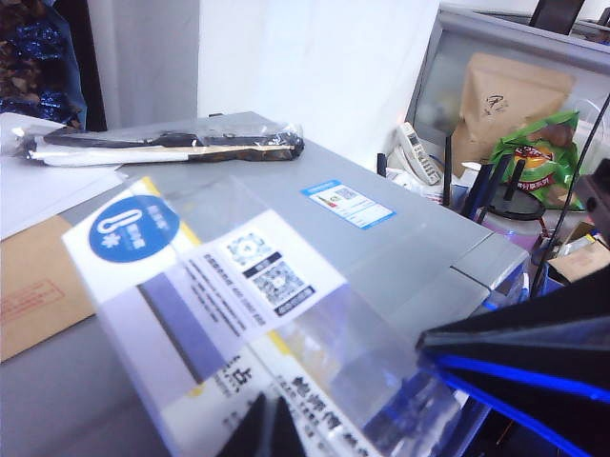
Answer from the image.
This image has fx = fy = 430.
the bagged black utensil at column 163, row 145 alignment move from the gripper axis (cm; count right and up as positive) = [-11, -3]
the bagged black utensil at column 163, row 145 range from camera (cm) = 34
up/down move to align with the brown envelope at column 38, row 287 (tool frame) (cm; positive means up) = -4
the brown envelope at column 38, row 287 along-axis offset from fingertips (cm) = 10
